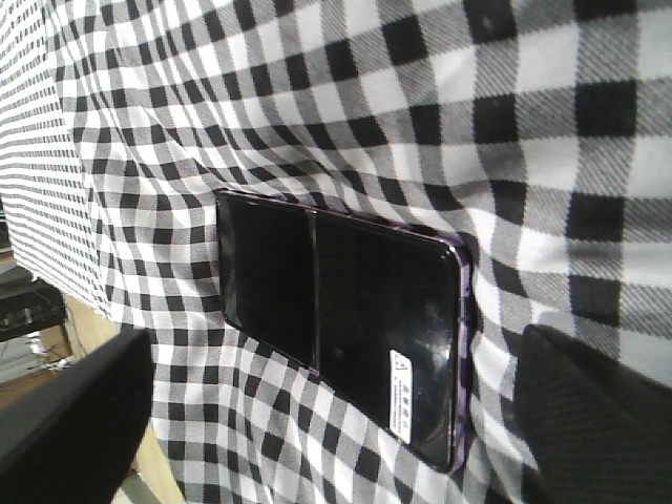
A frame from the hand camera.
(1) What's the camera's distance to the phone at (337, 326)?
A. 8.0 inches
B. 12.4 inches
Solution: A
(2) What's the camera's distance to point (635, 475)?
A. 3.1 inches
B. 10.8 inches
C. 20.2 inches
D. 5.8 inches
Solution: A
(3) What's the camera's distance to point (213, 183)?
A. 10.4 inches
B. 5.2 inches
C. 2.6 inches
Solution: A
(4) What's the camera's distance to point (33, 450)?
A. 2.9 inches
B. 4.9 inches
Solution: A
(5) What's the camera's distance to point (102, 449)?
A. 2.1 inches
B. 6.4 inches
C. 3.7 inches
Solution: C
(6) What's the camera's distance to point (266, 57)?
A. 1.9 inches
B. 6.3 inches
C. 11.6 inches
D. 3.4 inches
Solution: B
